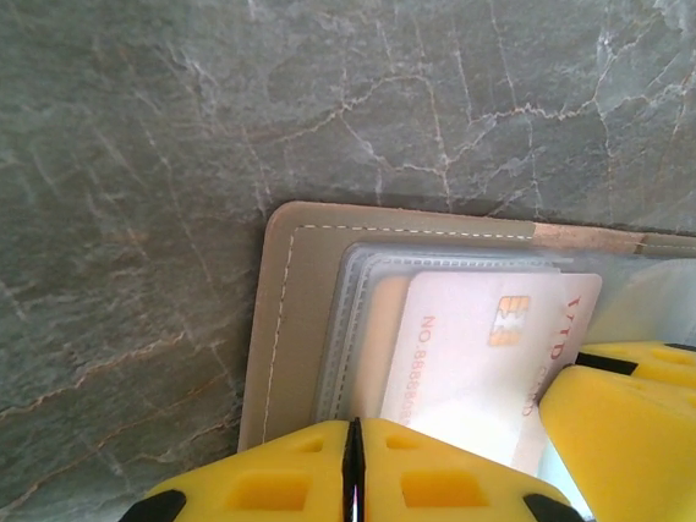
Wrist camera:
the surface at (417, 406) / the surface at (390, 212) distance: 4.1 centimetres
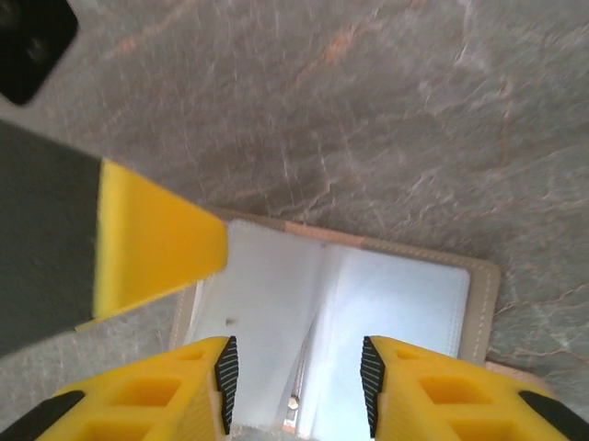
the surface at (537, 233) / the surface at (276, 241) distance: 11.7 centimetres
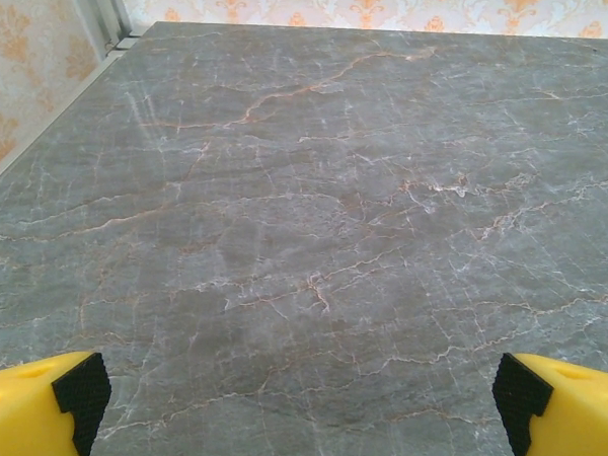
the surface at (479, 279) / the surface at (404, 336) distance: 5.2 centimetres
